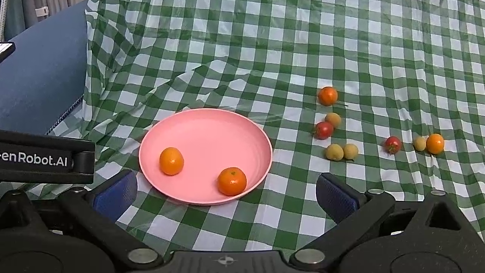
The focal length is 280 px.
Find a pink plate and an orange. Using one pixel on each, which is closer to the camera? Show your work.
Pink plate: at (214, 139), depth ~ 45.8 cm
Orange: at (172, 160), depth ~ 38.7 cm
Compare the depths: 38.7 < 45.8
Closer: orange
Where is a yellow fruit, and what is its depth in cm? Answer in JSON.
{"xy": [334, 153], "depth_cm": 42.2}
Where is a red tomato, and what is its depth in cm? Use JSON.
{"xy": [393, 143], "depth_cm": 42.7}
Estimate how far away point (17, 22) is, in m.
0.729
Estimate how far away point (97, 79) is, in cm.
49.1
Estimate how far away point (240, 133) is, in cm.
46.6
